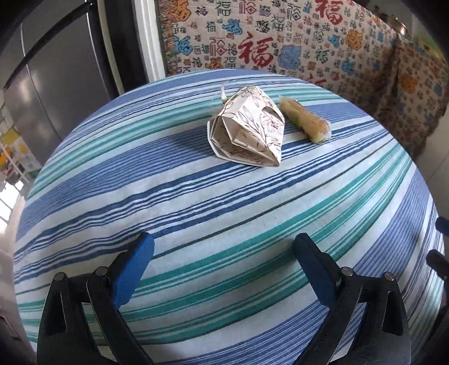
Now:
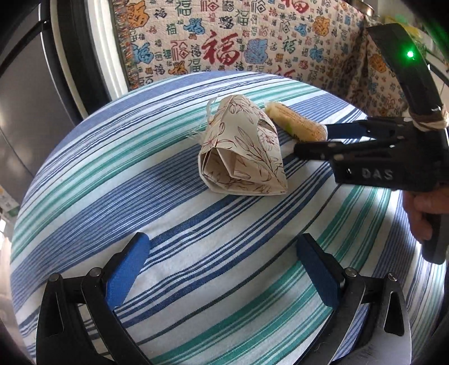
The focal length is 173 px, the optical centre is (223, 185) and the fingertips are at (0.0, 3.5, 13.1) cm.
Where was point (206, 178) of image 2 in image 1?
[213, 144]
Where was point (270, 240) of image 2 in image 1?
[256, 202]
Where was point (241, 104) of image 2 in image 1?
[252, 92]
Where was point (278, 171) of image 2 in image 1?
[272, 145]
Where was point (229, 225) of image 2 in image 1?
[224, 183]
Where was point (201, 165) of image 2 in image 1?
[210, 130]
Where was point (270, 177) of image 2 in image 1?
[266, 150]
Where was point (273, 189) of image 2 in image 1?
[267, 161]
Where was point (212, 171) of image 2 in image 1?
[218, 139]
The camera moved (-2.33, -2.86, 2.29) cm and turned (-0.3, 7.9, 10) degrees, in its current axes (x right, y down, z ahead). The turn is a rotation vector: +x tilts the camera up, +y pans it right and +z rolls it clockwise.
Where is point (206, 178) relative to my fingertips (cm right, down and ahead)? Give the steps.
In image 1: (213, 144)
Lens distortion: small
With the camera's turn undone = (213, 144) rotated by (0.3, -7.9, -10) degrees = (182, 147)
Shift in y = 147 - 178 = -31 px
Pixels from centre = 147 - 185 = -38 px
Depth = (focal length * move down - pixels from centre * move ahead) / shift = (173 * (-2.86) - (-38) * 2.29) / (-31) = (-494.78 - (-87.02)) / (-31) = -407.76 / (-31) = 13.2 cm
Right of the camera = (x - centre x) * depth / focal length = (206 - 223) * 13.2 / 173 = -1.3 cm
Down from the camera = (y - centre y) * depth / focal length = (178 - 185) * 13.2 / 173 = -0.5 cm
From the fingertips = (right, down, depth) - fingertips = (-1.3, -0.5, 13.2) - (0.0, 3.5, 13.1) = (-1.3, -4.0, 0.1) cm
Between the fingers? no
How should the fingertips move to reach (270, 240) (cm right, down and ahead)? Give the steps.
In image 1: (256, 202)
Lens distortion: small
With the camera's turn undone = (256, 202) rotated by (0.3, -7.9, -10) degrees = (234, 197)
Shift in y = 197 - 240 = -43 px
Pixels from centre = 197 - 185 = 12 px
Depth = (focal length * move down - pixels from centre * move ahead) / shift = (173 * (-2.86) - 12 * 2.29) / (-43) = (-494.78 - 27.48) / (-43) = -522.26 / (-43) = 12.1 cm
Right of the camera ~ 3.5 cm
Down from the camera ~ 4.1 cm
From the fingertips = (right, down, depth) - fingertips = (3.5, 4.1, 12.1) - (0.0, 3.5, 13.1) = (3.5, 0.6, -1.0) cm
Between the fingers? maybe
